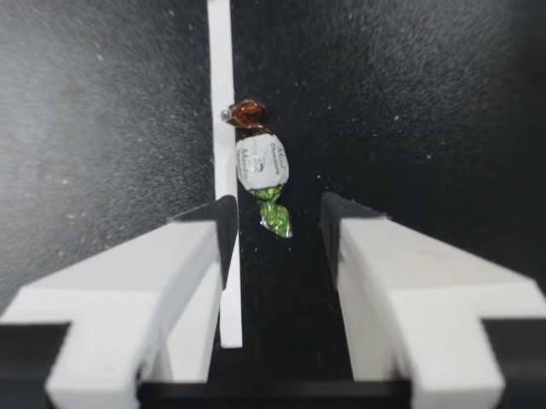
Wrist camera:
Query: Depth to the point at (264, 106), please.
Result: 23 centimeters
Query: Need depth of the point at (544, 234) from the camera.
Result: 23 centimeters
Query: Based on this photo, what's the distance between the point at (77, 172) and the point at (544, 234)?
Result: 20 centimeters
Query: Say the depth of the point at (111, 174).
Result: 23 centimeters
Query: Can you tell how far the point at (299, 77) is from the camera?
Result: 23 centimeters
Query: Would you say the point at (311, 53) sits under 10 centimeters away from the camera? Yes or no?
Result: No
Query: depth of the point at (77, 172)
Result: 23 centimeters
